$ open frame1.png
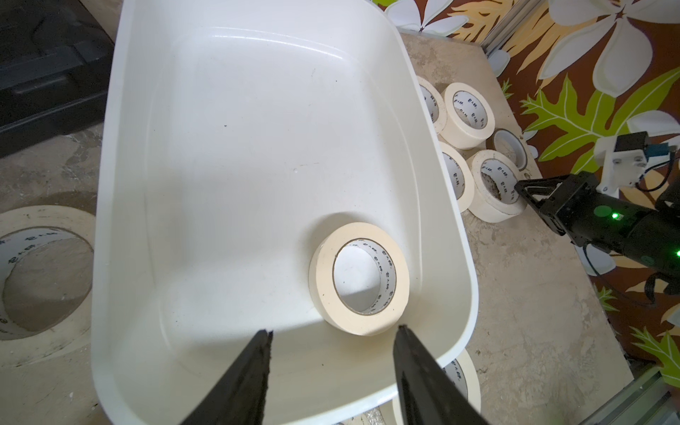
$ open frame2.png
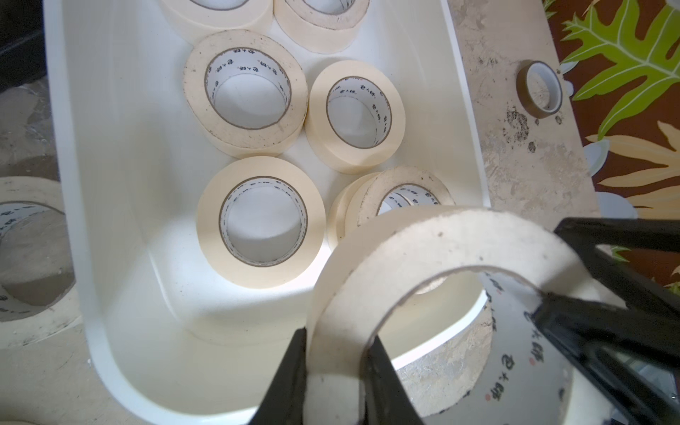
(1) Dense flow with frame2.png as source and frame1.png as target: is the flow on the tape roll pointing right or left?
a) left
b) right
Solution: b
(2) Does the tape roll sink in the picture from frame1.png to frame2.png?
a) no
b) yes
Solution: a
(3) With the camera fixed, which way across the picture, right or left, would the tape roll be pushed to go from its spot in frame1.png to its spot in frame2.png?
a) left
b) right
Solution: a
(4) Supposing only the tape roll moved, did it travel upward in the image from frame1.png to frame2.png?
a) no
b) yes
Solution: b
